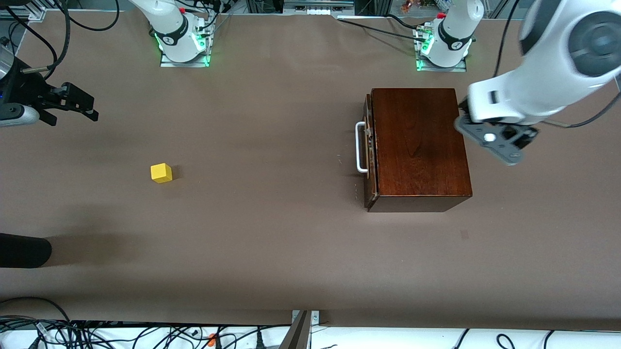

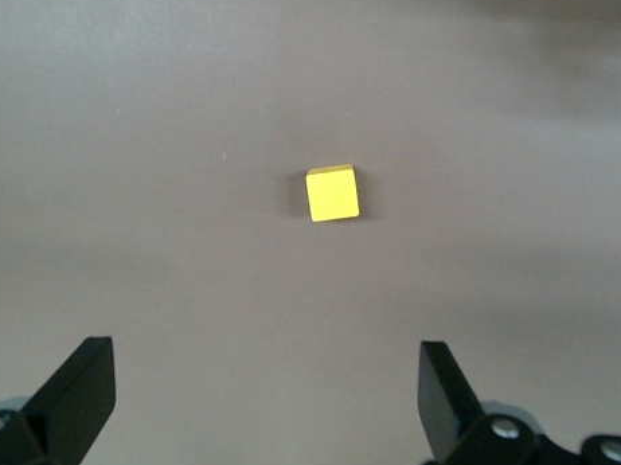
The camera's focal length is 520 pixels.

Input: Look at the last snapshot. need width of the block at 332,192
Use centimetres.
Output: 5.5 centimeters
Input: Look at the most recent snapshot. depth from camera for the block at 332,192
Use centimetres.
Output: 53.5 centimeters
